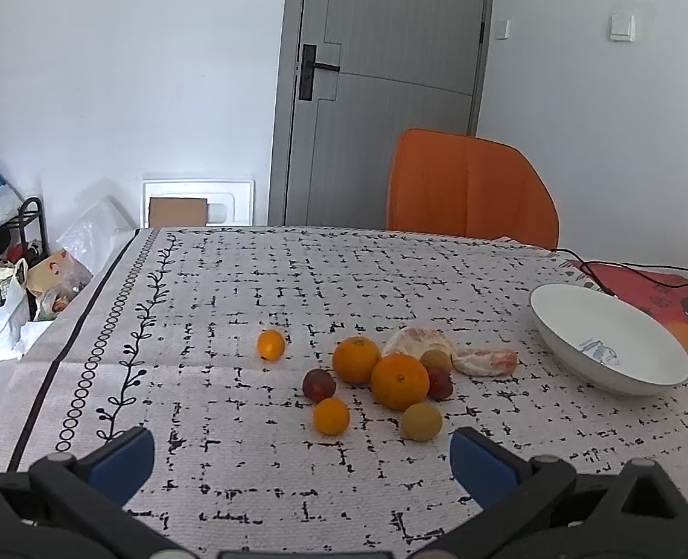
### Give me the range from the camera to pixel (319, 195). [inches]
75.2 inches

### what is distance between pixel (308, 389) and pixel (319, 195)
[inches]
65.2 inches

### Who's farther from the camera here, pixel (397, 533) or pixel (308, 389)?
pixel (308, 389)

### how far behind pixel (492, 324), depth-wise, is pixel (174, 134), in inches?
47.2 inches

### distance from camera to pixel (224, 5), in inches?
58.8 inches

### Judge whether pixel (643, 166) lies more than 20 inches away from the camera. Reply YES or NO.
YES

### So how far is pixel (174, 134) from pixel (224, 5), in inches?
22.7 inches

